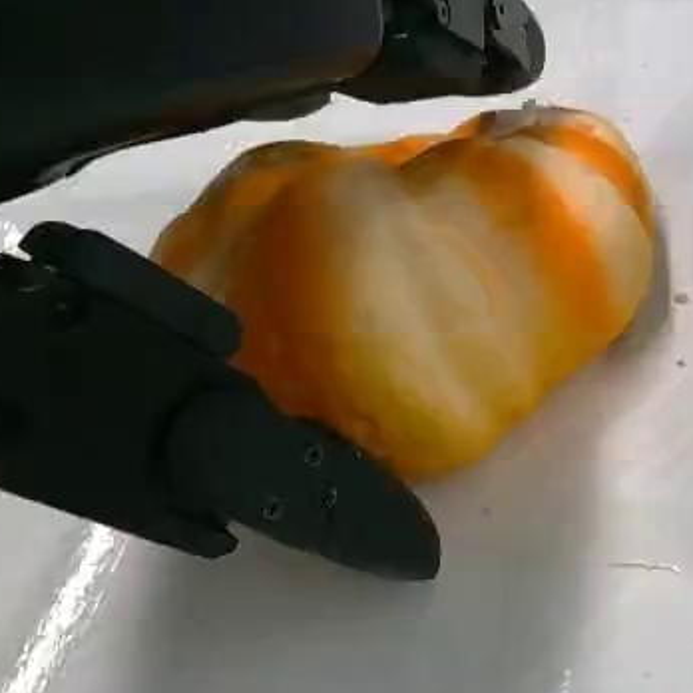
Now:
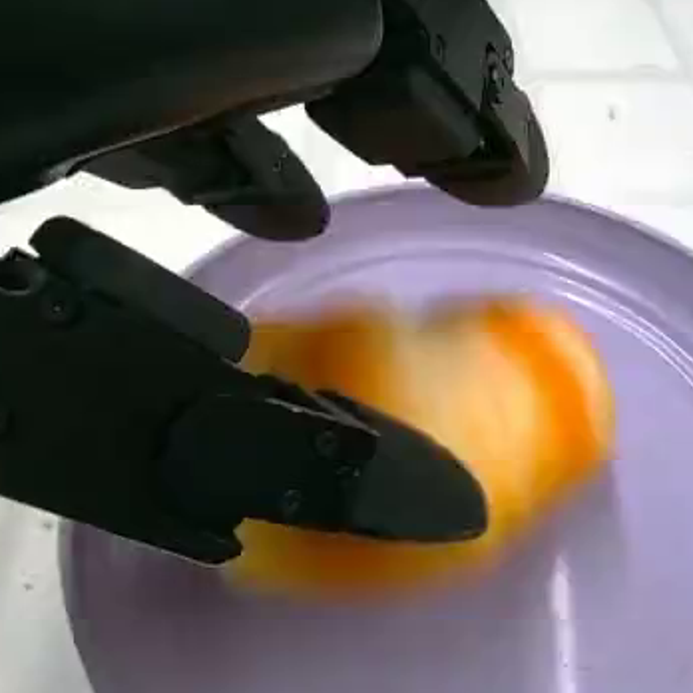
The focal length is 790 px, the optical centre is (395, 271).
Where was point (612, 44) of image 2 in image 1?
out of view
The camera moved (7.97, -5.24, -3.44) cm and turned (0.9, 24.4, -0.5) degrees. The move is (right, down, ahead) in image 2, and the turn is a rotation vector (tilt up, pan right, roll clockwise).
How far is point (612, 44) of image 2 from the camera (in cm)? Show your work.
Same point in image 1: out of view, so can't triangulate
Depth by eye ≈ 39.0 cm
